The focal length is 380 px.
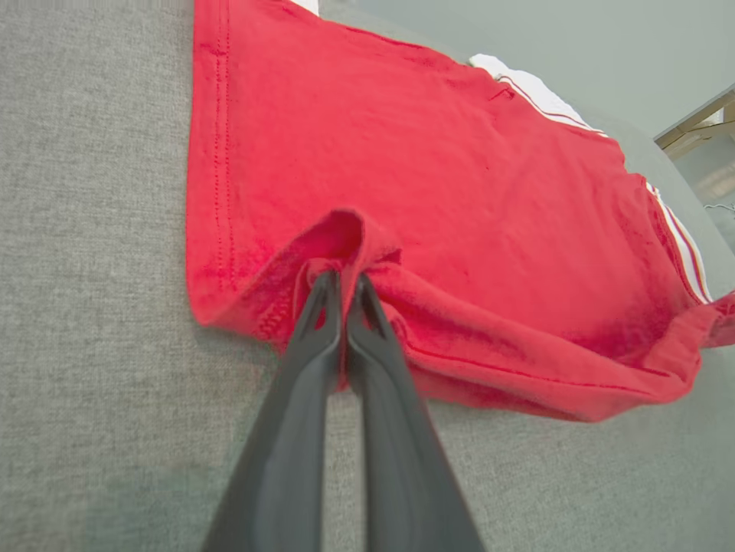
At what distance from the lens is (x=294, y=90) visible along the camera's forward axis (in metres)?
0.213

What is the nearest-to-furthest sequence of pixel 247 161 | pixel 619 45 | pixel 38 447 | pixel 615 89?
pixel 38 447 → pixel 247 161 → pixel 619 45 → pixel 615 89

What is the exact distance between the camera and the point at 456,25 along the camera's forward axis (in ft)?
2.125

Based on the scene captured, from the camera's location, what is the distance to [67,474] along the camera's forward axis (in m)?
0.101

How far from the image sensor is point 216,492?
119mm

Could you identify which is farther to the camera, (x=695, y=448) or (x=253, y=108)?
(x=695, y=448)

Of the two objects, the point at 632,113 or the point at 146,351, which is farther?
the point at 632,113

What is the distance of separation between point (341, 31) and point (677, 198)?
0.472m

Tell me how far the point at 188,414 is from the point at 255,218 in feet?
0.281

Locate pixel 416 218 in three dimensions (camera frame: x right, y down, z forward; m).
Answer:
(0.028, -0.033, 0.219)

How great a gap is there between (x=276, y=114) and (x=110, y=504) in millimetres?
184

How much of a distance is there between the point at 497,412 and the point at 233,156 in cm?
17.8

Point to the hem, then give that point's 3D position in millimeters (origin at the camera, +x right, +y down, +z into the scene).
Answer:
(208, 191), at (-69, -37, 156)

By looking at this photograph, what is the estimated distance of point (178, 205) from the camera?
0.483ft

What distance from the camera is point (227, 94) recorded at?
0.185 m

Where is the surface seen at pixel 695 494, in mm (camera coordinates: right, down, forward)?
(218, 145, 262)

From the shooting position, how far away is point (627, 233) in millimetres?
346

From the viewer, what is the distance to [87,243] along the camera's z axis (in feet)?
0.410
